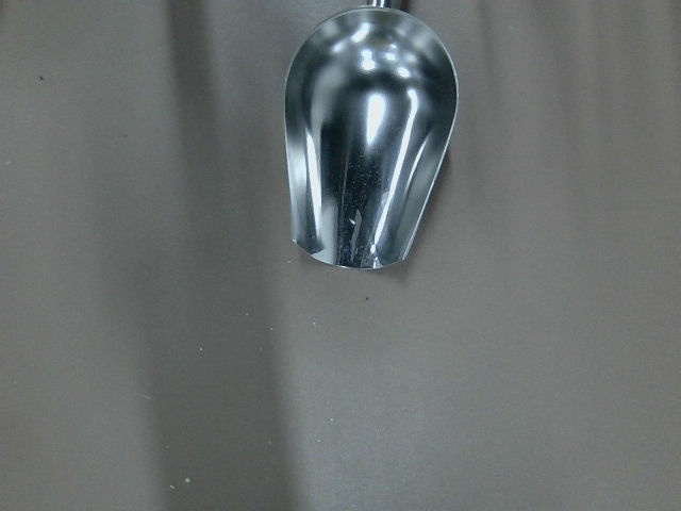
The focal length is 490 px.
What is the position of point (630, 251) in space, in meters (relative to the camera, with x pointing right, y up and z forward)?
(0.184, 0.001, 0.313)

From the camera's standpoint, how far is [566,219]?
31.3 centimetres

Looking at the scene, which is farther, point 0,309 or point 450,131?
point 0,309

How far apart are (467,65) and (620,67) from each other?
0.096m

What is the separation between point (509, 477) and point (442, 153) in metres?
0.212

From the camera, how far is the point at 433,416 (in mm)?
318

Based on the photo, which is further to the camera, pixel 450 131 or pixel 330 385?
pixel 330 385

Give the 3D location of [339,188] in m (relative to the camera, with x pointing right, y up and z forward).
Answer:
(-0.001, 0.038, 0.290)

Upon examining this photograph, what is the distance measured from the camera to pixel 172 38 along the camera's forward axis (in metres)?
0.310

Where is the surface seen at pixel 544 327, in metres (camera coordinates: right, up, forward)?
(0.130, -0.047, 0.315)

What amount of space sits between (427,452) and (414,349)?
0.068 meters

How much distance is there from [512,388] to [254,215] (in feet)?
0.653

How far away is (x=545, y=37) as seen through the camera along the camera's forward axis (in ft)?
1.012

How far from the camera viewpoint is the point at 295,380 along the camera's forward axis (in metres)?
0.318

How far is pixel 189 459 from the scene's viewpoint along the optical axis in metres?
0.320

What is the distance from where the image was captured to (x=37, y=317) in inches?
12.50

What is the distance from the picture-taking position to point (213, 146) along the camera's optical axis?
0.313 m

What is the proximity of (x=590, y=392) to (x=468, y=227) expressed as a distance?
132mm

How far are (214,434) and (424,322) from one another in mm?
154

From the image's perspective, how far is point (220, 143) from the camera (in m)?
0.313
